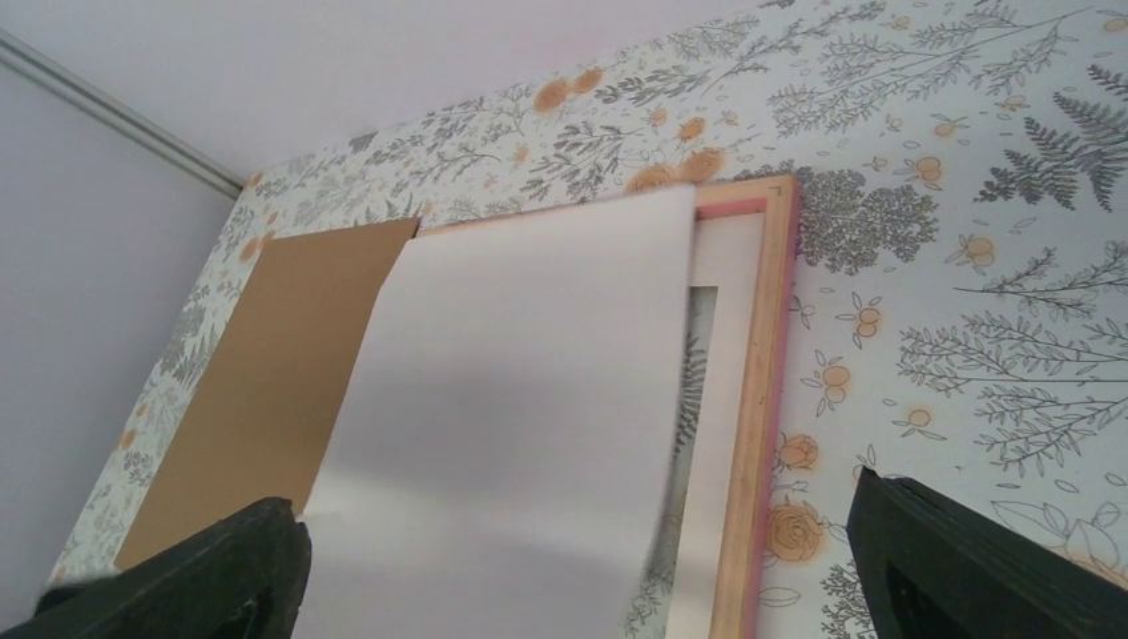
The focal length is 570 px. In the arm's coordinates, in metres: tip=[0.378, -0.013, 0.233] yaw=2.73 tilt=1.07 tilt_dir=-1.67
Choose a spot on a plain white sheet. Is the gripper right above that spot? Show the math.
Plain white sheet: pixel (483, 511)
Spot straight below the gripper: (822, 619)
Error right in the picture ≈ -0.199 m
Error up in the picture ≈ 0.069 m
Picture right, in the arm's axes = (cos(yaw), sin(yaw)) = (cos(2.73), sin(2.73)) = (-0.916, 0.400)
Picture up, in the arm's axes = (-sin(yaw), cos(yaw)) = (-0.400, -0.916)
Move = error right × picture right + error up × picture up = -0.199 × (-0.916, 0.400) + 0.069 × (-0.400, -0.916) = (0.155, -0.143) m
New position = tip + move = (0.378, -0.013) + (0.155, -0.143) = (0.533, -0.156) m
Distance to move = √(0.155² + (-0.143)²) = 0.211 m
Lined up (within 0.02 m)? 0.211 ≥ 0.02, so no
